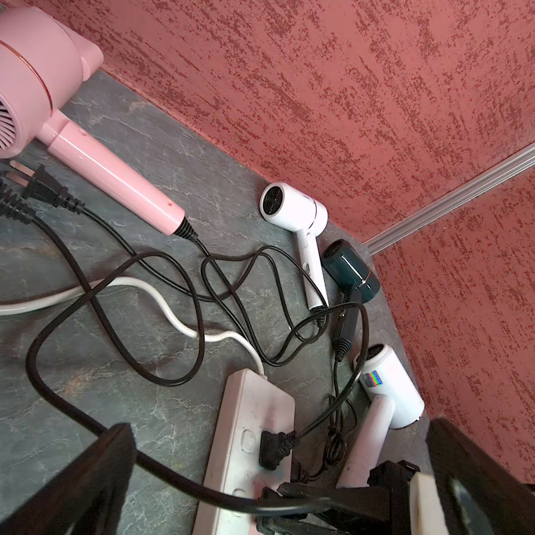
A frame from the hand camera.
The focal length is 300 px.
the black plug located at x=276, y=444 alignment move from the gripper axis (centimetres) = left 0.4 and down 16.5
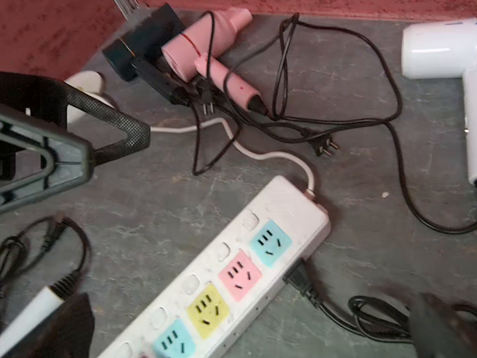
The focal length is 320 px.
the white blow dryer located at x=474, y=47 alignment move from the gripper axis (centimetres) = right 25.1 and up 0.6
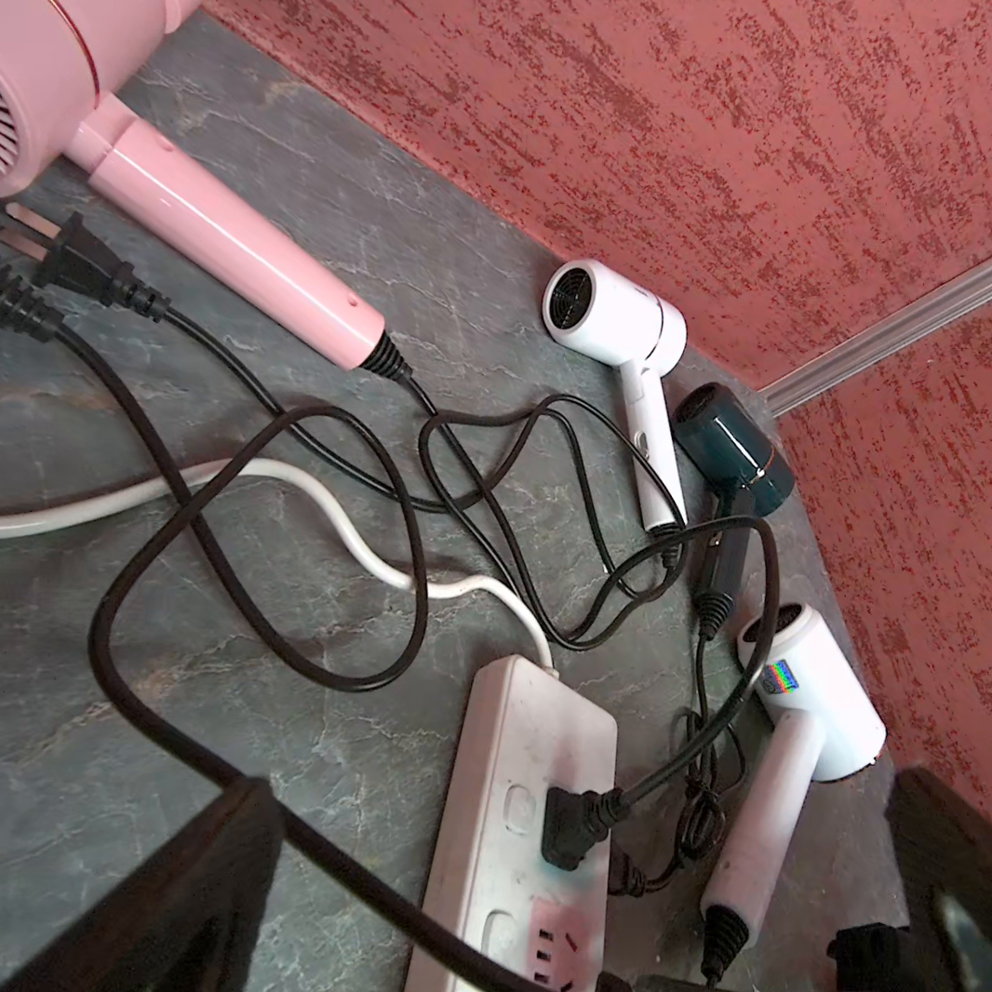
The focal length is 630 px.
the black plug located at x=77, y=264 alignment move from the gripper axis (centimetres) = left 18.4 and up 4.1
